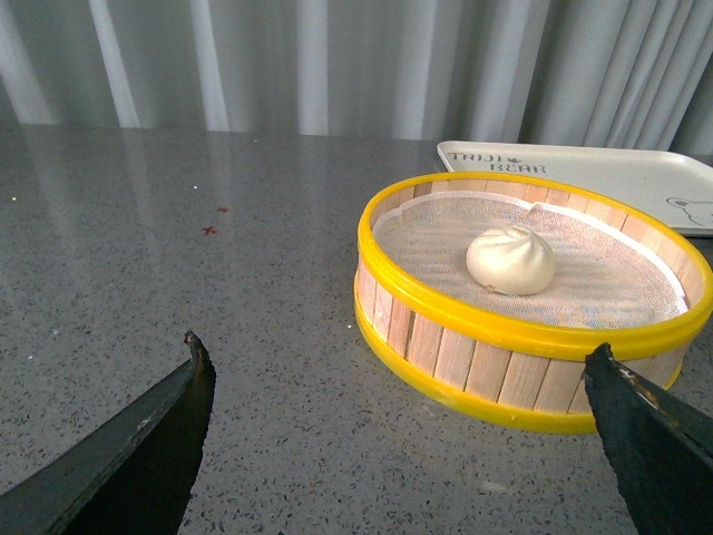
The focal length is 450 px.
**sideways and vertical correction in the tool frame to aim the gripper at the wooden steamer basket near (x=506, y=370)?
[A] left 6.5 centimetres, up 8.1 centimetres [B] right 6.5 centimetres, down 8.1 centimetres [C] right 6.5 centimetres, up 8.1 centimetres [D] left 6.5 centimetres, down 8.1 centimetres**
B

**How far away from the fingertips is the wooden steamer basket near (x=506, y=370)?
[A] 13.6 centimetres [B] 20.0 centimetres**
A

